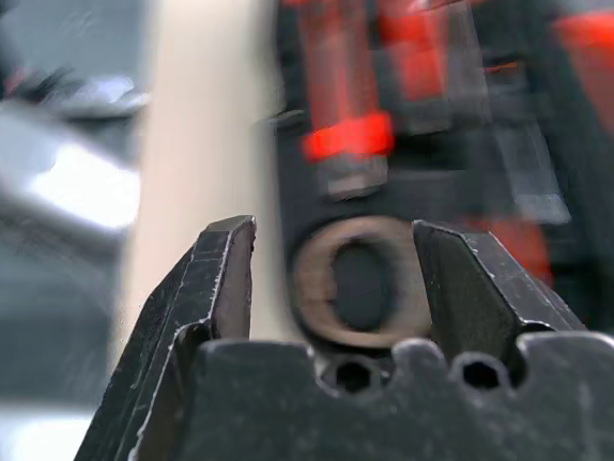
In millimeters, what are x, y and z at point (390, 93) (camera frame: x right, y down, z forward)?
(39, -63, 192)

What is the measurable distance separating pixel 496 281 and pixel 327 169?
0.114 m

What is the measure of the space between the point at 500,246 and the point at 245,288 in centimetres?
5.2

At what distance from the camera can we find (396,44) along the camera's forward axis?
0.205m

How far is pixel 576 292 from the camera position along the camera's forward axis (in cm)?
17.2

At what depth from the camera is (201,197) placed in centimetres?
19.3

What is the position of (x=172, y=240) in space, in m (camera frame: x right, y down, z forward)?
(-0.058, 0.004, 0.185)

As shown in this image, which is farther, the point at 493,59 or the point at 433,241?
the point at 493,59

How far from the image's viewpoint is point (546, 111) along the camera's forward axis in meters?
0.197

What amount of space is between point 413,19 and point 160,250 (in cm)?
16.6

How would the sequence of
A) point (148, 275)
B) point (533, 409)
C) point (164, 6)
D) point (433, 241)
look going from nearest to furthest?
point (533, 409)
point (433, 241)
point (148, 275)
point (164, 6)

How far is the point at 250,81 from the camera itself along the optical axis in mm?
218

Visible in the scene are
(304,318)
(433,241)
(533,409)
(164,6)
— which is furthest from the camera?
(164,6)

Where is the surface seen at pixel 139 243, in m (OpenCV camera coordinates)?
(-0.072, 0.005, 0.184)

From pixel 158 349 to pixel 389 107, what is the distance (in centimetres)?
15.8

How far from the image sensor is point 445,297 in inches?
3.55

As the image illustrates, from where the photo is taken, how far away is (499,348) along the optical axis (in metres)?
0.068

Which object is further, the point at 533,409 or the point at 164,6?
the point at 164,6

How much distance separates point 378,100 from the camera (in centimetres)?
19.1

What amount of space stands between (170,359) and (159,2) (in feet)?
0.762

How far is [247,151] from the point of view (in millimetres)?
203

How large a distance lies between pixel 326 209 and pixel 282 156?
0.028 m

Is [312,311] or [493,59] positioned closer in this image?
[312,311]
